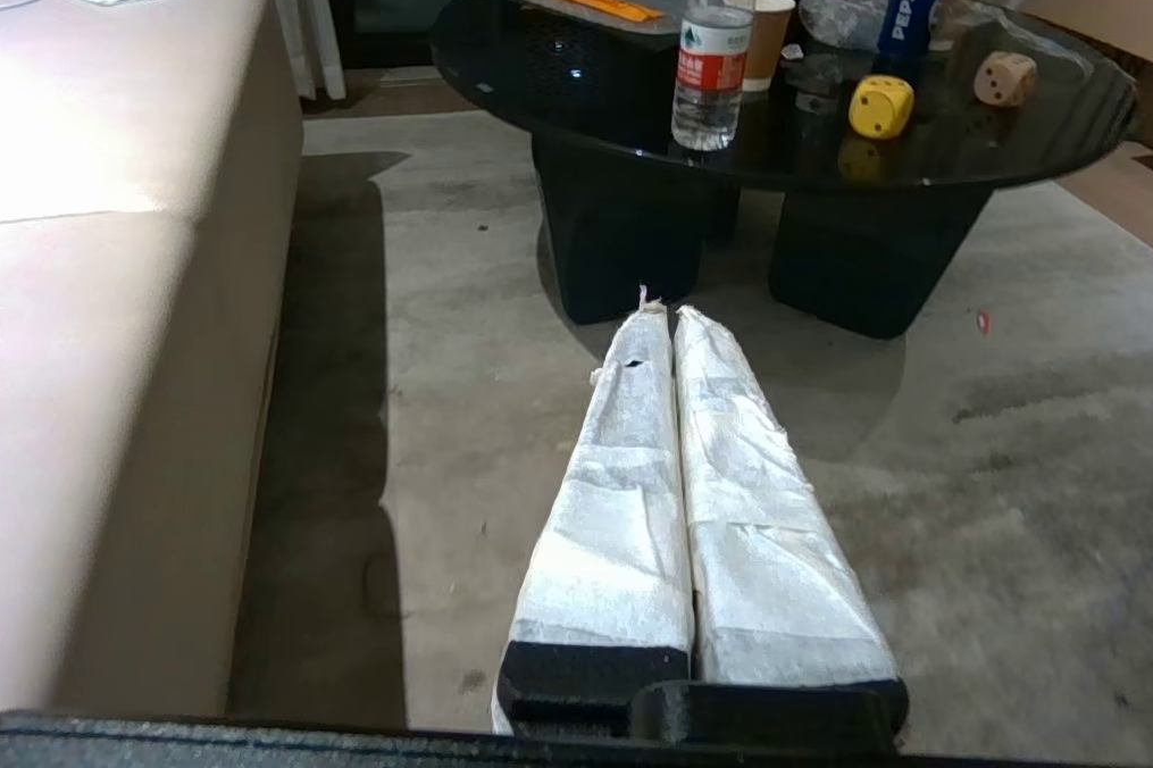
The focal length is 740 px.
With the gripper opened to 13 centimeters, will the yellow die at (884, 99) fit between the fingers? yes
